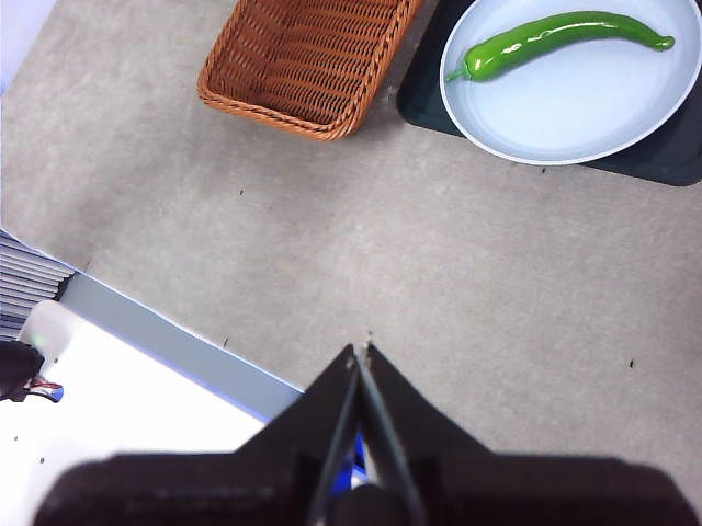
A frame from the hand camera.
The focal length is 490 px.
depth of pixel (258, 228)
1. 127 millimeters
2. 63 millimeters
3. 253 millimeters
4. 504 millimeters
4

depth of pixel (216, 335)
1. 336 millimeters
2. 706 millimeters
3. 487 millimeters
3

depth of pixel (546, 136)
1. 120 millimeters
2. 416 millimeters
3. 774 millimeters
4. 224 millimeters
2

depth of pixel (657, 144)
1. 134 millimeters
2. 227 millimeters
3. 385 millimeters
3

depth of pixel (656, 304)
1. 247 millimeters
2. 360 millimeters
2

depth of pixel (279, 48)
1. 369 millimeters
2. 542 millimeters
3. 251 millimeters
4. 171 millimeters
2

